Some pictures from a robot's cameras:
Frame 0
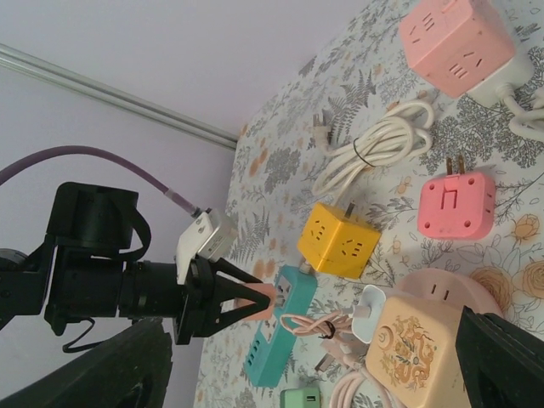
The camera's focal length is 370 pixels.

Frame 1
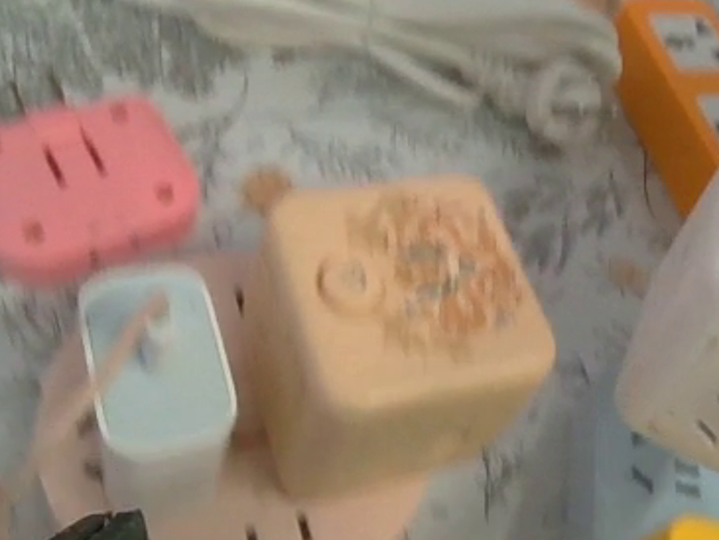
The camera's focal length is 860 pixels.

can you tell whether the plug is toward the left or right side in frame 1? left
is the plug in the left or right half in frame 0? right
